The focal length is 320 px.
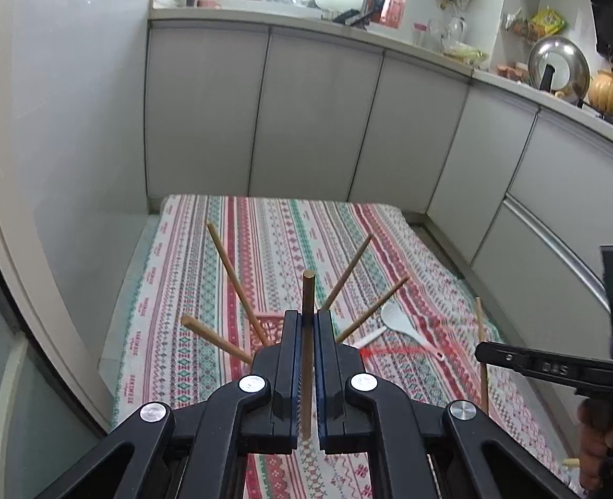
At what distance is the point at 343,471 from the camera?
1.016ft

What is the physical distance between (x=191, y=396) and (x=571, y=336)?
0.95 metres

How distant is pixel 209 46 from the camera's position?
851 millimetres

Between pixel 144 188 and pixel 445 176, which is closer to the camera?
pixel 144 188

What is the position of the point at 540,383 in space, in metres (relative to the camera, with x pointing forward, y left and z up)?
(0.752, -0.739, -0.434)

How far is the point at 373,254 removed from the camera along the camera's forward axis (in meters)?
0.68

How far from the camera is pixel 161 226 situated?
61.5 centimetres

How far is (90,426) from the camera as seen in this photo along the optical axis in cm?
34.5

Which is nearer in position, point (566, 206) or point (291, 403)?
point (291, 403)

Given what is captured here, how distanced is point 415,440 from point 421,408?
0.01 metres

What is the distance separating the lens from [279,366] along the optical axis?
9.1 cm

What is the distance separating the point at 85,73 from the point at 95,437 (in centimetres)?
68.1

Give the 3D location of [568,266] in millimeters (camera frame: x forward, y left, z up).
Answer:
(691, -752, -56)

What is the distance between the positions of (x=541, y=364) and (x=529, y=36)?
173.8 cm

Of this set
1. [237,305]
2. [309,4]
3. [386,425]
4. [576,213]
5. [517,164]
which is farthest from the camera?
[309,4]

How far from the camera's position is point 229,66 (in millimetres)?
908

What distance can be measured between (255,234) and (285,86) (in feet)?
2.02

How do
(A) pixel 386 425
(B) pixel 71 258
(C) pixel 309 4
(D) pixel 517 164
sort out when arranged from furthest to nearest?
(C) pixel 309 4, (D) pixel 517 164, (B) pixel 71 258, (A) pixel 386 425

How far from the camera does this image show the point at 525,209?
0.87m

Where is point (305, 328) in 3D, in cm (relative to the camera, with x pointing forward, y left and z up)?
(12.8, 0.0, -3.2)

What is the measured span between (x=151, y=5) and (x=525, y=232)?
4.614ft

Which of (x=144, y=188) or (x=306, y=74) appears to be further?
(x=144, y=188)

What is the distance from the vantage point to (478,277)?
1094 millimetres
